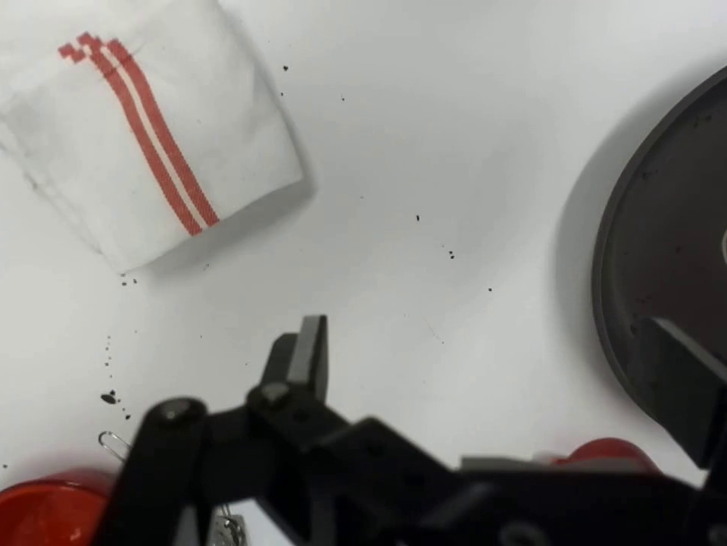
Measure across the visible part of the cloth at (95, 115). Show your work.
Real size ~ 17.5 cm
Edges: (15, 160), (237, 39)
Apparent size = sqrt((237 - 15)**2 + (160 - 39)**2) = 253 px
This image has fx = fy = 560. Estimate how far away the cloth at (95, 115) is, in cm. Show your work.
Depth = focal length * real size / apparent size = 560 * 17.5 / 253 = 38.7 cm
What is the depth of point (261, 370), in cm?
48.0
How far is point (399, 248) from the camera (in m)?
0.447
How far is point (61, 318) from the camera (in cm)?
46.8
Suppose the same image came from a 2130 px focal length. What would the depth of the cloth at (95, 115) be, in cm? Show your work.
Depth = focal length * real size / apparent size = 2130 * 17.5 / 253 = 147.3 cm
